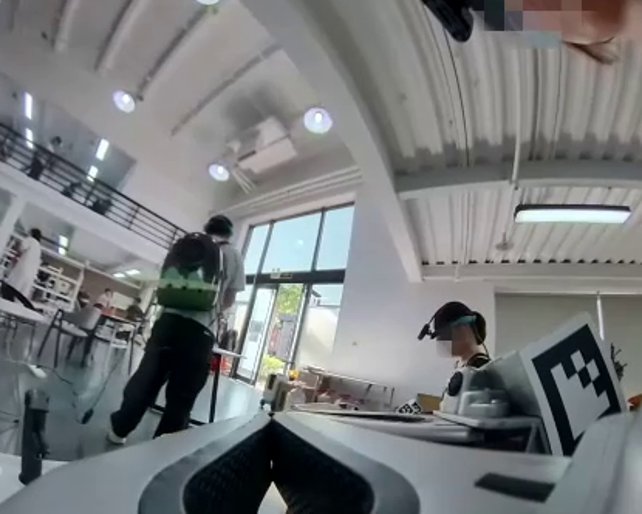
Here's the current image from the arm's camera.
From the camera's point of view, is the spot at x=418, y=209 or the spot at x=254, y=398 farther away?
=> spot at x=254, y=398
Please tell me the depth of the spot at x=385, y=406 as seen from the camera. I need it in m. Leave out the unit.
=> 2.8
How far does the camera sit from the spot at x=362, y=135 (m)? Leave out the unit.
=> 1.7
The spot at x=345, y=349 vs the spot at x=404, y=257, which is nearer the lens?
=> spot at x=404, y=257
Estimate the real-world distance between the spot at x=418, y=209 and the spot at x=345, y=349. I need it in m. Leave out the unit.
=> 2.4
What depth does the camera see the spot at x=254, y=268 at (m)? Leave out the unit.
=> 6.2
